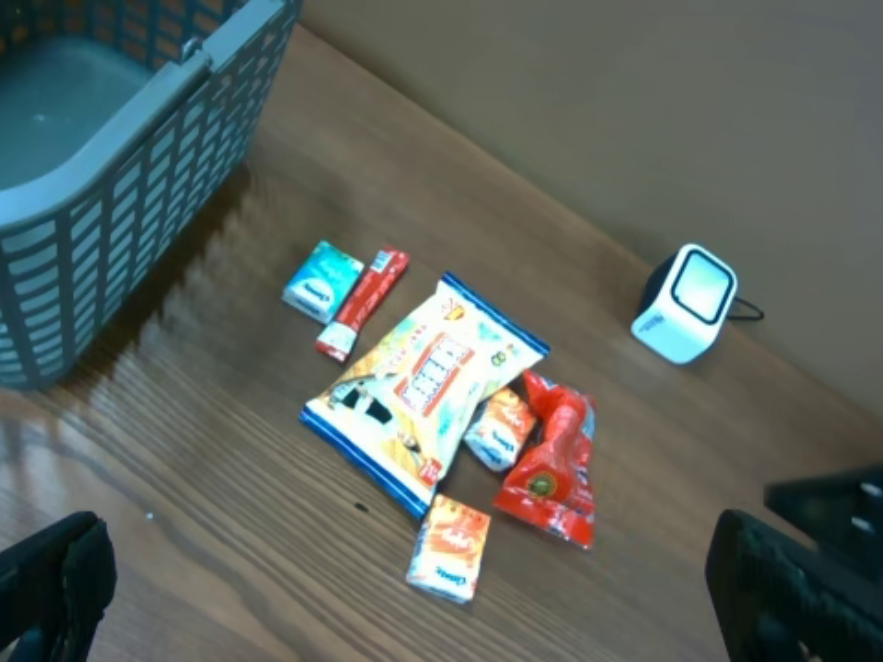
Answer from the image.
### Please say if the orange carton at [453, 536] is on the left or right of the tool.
Right

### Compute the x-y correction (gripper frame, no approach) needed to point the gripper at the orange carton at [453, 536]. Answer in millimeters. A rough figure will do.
Right by 36 mm; down by 302 mm

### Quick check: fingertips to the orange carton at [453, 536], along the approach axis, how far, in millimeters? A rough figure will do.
About 304 mm

